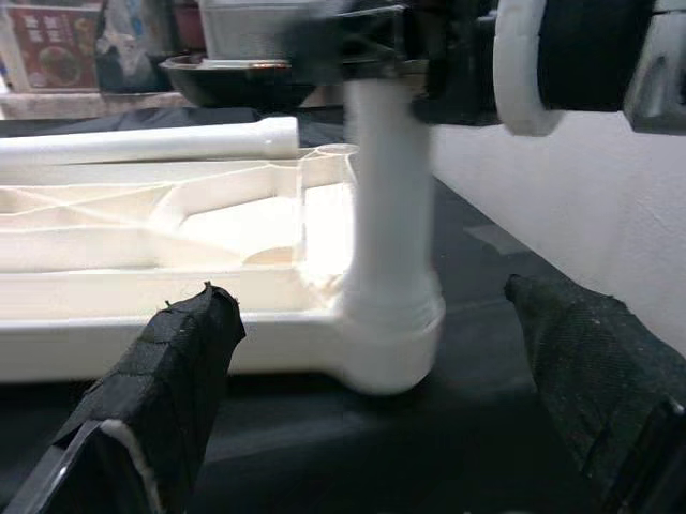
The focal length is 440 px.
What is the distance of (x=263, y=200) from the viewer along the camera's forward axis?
411 mm

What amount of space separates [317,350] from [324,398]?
0.085 ft

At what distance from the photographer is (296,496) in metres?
0.185

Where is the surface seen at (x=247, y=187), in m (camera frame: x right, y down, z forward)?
(-0.094, -0.065, 0.406)

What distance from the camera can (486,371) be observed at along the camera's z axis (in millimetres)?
246

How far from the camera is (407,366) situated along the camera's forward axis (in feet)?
0.706

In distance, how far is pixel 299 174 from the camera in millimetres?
426

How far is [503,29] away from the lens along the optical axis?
114mm

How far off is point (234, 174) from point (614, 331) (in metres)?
0.370

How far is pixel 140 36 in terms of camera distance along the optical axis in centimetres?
103.3

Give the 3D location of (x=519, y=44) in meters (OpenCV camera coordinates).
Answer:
(0.044, -0.056, 0.113)

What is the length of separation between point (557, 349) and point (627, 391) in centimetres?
1.8

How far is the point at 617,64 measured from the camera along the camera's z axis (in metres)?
0.110

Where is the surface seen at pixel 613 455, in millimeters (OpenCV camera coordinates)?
(41, 31, 68)

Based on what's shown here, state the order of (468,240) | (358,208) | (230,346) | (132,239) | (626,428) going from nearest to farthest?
(626,428) → (230,346) → (358,208) → (132,239) → (468,240)

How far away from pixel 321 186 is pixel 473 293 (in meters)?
0.198

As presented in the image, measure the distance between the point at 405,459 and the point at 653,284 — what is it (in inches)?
8.76

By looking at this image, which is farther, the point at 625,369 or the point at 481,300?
the point at 481,300

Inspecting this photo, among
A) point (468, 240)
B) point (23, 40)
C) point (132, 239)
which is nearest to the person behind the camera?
point (132, 239)

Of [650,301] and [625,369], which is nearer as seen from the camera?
[625,369]

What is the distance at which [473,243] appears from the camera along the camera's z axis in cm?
39.2

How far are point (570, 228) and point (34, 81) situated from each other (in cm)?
122.6

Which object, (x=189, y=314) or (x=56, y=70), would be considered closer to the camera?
(x=189, y=314)
